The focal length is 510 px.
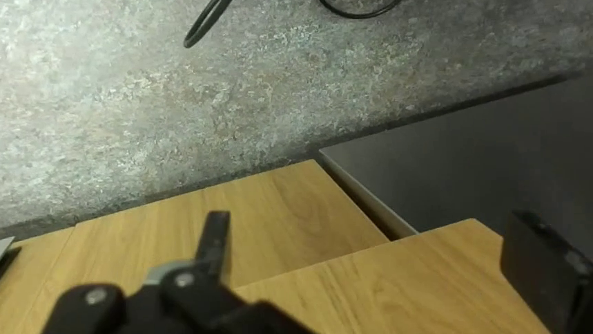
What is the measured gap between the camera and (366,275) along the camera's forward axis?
0.342m

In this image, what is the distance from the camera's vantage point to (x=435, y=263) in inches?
13.41

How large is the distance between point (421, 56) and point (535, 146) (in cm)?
40.0

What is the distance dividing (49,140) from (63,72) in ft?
0.442

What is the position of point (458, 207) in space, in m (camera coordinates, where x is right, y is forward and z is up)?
(0.184, 0.590, -0.046)

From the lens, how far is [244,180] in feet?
3.054

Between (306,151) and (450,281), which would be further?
(306,151)

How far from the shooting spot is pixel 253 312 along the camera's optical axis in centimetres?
9.6

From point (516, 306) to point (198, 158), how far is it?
2.665 ft

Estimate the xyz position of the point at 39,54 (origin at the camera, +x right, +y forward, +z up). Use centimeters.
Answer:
(-47.3, 90.2, 20.6)

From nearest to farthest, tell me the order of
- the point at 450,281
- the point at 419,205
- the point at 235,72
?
the point at 450,281 → the point at 419,205 → the point at 235,72

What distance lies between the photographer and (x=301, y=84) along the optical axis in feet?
3.378

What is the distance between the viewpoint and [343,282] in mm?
341

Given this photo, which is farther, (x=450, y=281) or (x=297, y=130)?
(x=297, y=130)

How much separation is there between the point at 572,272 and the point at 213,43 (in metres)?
0.908

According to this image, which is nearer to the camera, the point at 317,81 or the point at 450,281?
the point at 450,281

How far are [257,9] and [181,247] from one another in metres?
0.495

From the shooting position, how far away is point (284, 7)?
978mm

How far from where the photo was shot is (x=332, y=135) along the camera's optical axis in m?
1.077

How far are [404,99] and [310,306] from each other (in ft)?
2.714

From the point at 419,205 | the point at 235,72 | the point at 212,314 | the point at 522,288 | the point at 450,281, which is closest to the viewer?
the point at 212,314

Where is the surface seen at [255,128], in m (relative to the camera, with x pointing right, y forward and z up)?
(-0.086, 1.036, 0.080)

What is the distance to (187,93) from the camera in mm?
984
